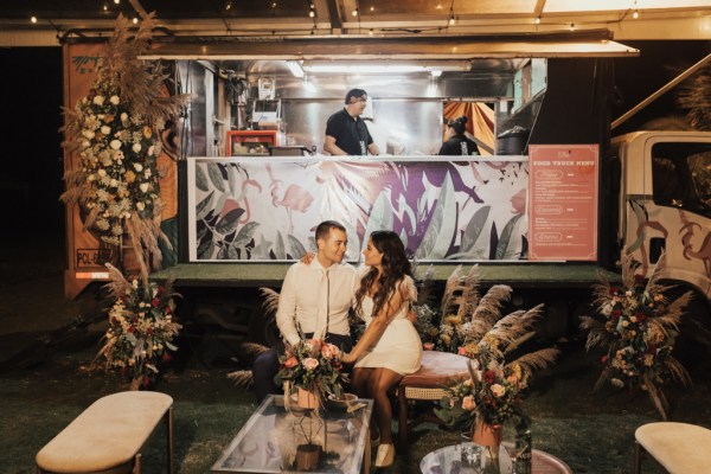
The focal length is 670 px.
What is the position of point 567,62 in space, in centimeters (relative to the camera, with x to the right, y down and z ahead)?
(210, -173, 661)

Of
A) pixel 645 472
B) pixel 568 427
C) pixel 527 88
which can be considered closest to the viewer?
pixel 645 472

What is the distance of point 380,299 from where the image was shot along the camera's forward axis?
4.57 metres

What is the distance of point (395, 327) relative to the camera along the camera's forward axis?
4.65 meters

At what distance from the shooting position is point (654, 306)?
5.47m

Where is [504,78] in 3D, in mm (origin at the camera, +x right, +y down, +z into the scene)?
(2248, -2392, 10062)

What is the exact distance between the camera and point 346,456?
3.61m

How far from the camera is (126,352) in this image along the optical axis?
225 inches

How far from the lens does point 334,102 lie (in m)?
10.3

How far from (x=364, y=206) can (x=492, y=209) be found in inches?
51.3

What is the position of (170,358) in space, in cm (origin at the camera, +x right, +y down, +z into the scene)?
(-162, 106, 581)

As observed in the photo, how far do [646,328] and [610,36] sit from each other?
110 inches

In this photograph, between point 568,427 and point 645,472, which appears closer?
point 645,472

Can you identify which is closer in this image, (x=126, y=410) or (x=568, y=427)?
(x=126, y=410)

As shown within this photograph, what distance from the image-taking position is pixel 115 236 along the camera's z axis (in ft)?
20.0

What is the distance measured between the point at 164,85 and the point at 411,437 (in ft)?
13.4

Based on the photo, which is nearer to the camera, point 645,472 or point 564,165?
point 645,472

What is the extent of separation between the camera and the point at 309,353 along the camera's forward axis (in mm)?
3924

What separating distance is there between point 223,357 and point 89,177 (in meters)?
2.36

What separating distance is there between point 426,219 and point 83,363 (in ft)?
12.4

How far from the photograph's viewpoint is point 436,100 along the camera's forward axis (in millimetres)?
10211

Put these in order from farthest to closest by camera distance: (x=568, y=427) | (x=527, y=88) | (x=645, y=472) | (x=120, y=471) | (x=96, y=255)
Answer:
1. (x=527, y=88)
2. (x=96, y=255)
3. (x=568, y=427)
4. (x=645, y=472)
5. (x=120, y=471)

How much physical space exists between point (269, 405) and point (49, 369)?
3454mm
